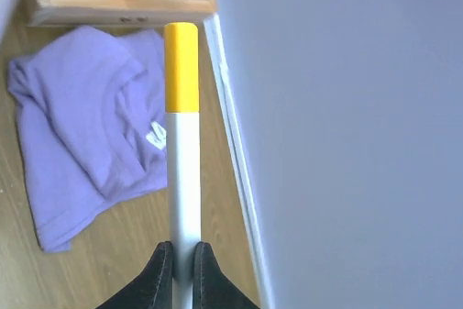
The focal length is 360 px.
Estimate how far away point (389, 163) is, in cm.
42.7
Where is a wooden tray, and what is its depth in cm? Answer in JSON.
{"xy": [104, 4], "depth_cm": 37.3}
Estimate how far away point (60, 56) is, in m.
0.361
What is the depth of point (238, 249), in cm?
57.5
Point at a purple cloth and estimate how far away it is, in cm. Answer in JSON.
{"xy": [89, 93], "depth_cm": 38.2}
